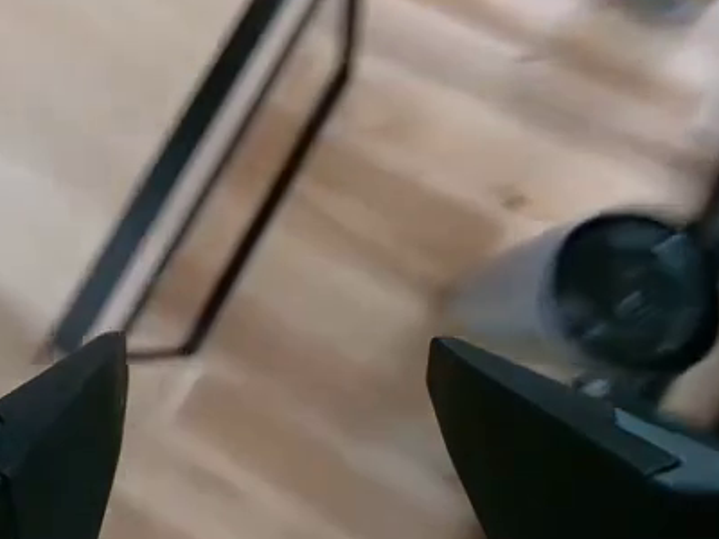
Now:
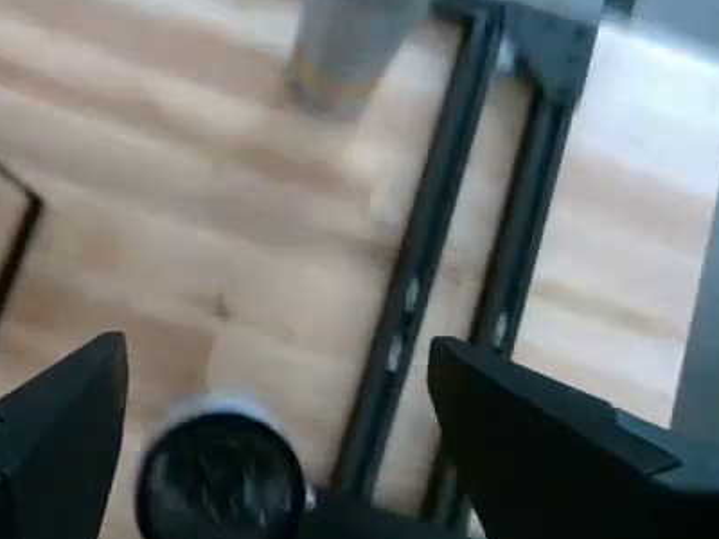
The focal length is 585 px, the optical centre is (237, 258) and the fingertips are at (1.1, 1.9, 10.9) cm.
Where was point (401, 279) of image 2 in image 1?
out of view
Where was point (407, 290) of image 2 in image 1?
out of view
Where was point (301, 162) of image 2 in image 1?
[620, 64]
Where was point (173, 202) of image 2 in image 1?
[479, 90]
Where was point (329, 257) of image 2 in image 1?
[640, 163]
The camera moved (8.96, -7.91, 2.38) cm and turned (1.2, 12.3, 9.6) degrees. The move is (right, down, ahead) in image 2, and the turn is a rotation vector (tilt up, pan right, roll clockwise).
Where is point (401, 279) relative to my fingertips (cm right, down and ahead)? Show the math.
Match in image 1: out of view, so can't triangulate
Depth ≈ 34.6 cm
Right of the camera = (x - centre x) · depth / focal length = (401 - 237) · 34.6 / 585 = 9.7 cm
Down from the camera = (y - centre y) · depth / focal length = (279 - 258) · 34.6 / 585 = 1.2 cm
Offset = (right, down, depth) - fingertips = (9.7, 1.2, 34.6) - (1.1, 1.9, 10.9) = (8.6, -0.7, 23.7) cm
Between the fingers? no
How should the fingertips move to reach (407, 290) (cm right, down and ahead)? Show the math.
Match in image 1: out of view, so can't triangulate
Depth ≈ 34.5 cm
Right of the camera = (x - centre x) · depth / focal length = (407 - 237) · 34.5 / 585 = 10.0 cm
Down from the camera = (y - centre y) · depth / focal length = (290 - 258) · 34.5 / 585 = 1.9 cm
Offset = (right, down, depth) - fingertips = (10.0, 1.9, 34.5) - (1.1, 1.9, 10.9) = (8.9, 0.0, 23.6) cm
Between the fingers? no
